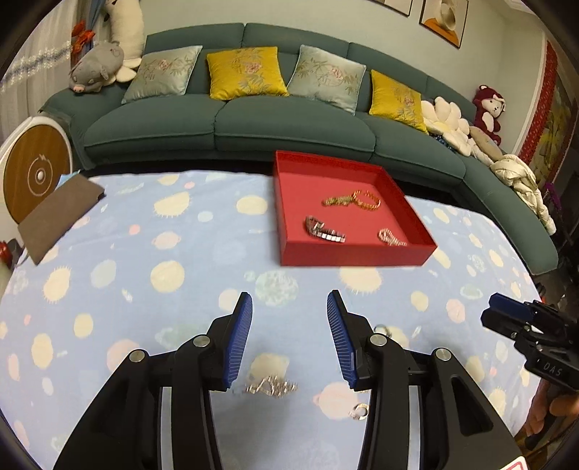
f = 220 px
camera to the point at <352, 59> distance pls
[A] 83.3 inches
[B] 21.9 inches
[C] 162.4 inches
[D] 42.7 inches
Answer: D
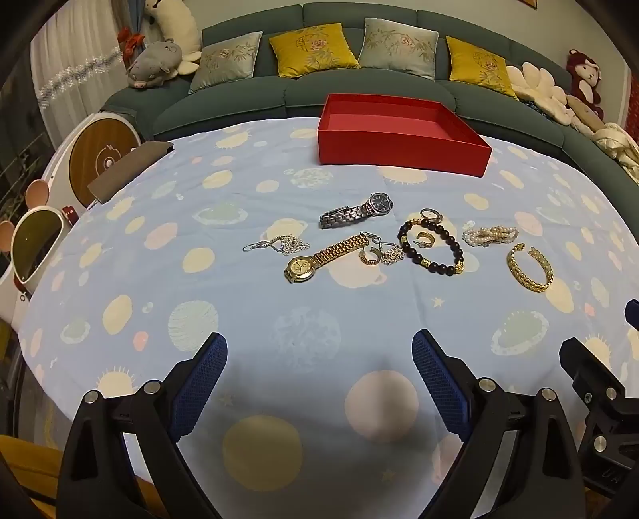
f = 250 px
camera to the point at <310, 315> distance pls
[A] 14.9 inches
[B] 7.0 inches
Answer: B
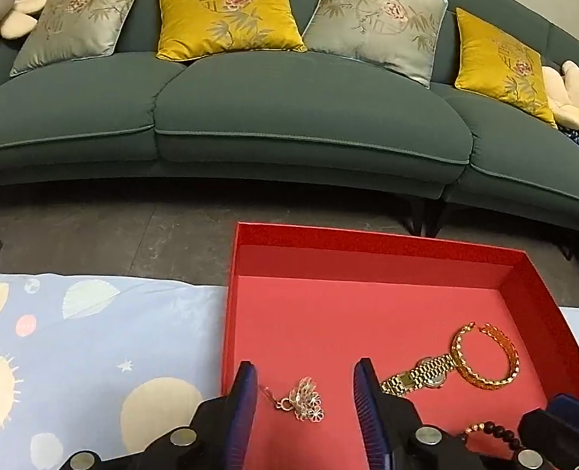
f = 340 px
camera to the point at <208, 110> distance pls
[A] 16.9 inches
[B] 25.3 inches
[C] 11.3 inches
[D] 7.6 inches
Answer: B
